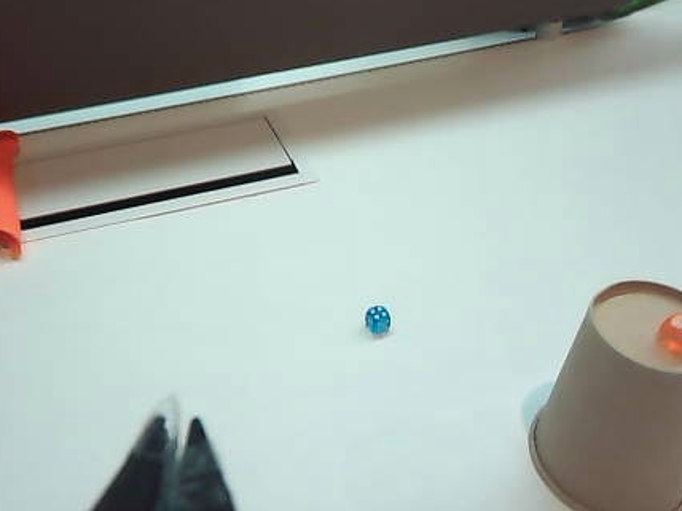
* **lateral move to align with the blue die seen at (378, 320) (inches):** 3.4 right
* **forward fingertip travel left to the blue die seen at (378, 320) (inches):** 10.3
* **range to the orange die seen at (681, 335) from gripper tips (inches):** 10.9
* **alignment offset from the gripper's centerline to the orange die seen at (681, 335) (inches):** 7.3 right and 5.0 down
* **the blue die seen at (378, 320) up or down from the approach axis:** down
